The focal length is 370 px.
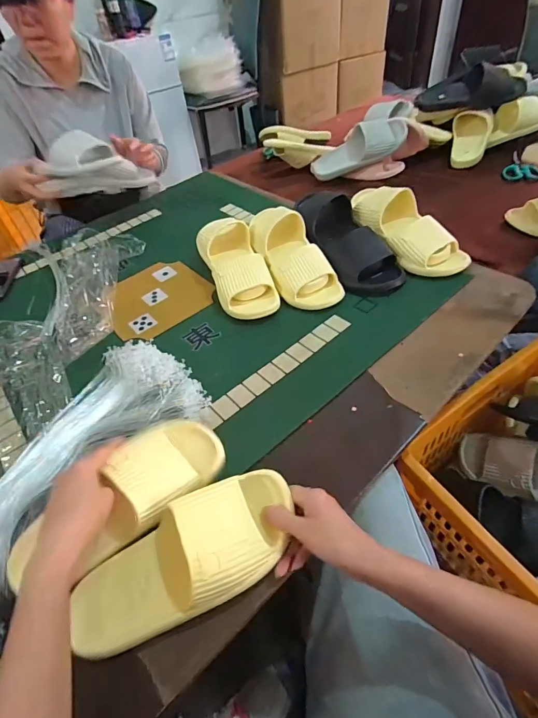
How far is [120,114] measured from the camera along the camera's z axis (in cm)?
116.6

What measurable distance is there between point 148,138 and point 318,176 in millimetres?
592

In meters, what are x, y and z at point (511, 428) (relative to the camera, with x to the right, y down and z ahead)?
(0.505, 0.145, 0.779)

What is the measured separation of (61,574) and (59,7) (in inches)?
51.99

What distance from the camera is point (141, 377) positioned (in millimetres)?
577

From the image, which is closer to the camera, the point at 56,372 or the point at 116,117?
the point at 56,372

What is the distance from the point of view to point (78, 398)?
603 mm

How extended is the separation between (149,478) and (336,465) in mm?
236

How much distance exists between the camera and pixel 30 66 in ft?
3.46

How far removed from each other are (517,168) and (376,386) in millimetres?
823

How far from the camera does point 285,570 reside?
1.286 ft

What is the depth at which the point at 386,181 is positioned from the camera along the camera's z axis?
1.01 metres

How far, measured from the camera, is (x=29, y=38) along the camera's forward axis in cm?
99.2

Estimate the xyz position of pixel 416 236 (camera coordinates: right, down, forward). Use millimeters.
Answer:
(280, -231, 710)

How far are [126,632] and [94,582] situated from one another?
0.06 m

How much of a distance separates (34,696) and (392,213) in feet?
2.71

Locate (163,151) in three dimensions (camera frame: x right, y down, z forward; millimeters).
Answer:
(-353, -690, 1249)

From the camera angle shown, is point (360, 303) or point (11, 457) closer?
point (11, 457)

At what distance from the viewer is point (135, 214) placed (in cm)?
106.7

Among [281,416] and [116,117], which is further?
[116,117]

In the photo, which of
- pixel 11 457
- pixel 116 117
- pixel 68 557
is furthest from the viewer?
pixel 116 117

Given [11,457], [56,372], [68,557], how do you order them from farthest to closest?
[56,372], [11,457], [68,557]

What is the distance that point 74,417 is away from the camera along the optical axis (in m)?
0.57
